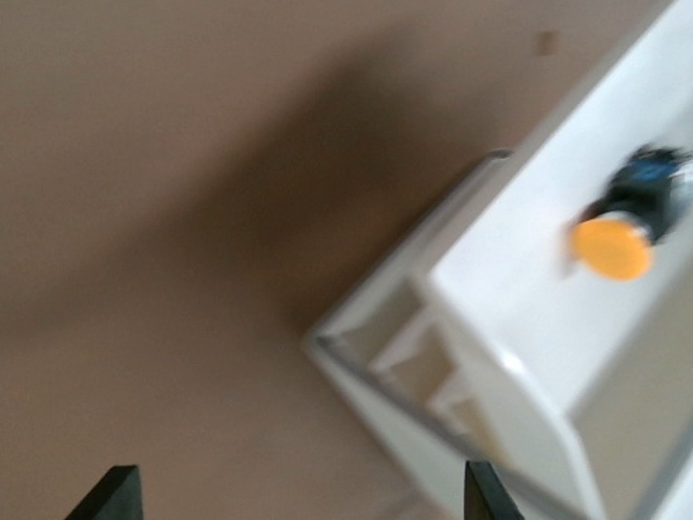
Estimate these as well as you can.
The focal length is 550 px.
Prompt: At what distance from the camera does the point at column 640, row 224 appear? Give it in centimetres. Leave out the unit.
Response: 29.9

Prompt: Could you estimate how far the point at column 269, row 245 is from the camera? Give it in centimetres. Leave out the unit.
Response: 42.1

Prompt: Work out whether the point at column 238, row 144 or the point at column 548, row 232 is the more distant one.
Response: point at column 238, row 144

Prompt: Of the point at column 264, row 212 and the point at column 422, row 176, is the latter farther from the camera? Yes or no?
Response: Yes.

